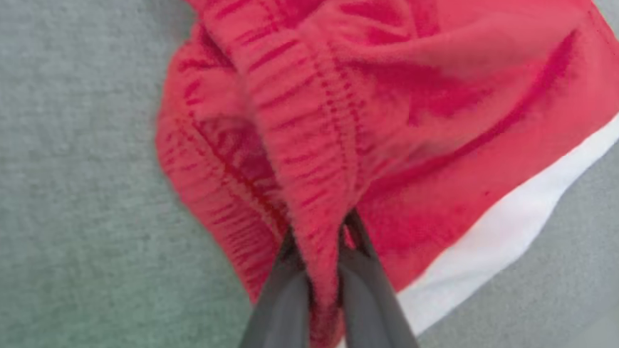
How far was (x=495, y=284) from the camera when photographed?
153 mm

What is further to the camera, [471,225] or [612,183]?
[612,183]

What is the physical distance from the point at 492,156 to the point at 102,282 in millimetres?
138

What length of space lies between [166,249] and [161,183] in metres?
0.02

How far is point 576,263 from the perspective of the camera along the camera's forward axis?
0.599 feet

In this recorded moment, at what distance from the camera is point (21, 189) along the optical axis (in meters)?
0.08

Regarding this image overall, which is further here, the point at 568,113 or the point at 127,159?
the point at 568,113

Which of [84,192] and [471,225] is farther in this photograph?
[471,225]

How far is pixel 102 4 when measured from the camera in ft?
0.30

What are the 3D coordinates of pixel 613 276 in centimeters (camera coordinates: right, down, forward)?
(17.7, 6.0, 19.8)

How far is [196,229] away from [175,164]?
1.8 cm

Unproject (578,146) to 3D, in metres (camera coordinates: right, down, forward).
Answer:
(0.129, -0.013, 0.163)

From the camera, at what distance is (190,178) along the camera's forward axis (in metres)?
0.09

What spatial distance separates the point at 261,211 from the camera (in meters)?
0.09

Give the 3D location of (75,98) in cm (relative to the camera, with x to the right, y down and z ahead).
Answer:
(-5.7, -1.8, 8.4)

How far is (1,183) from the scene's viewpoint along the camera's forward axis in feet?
0.25

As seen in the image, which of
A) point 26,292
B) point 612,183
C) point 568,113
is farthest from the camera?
point 612,183

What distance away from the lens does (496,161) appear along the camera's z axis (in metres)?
0.14

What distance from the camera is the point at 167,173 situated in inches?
3.57

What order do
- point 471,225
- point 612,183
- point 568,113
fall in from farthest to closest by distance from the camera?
point 612,183
point 568,113
point 471,225

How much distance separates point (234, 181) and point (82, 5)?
0.06m

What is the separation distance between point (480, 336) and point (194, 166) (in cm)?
13.4

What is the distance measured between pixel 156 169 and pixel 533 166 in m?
0.15
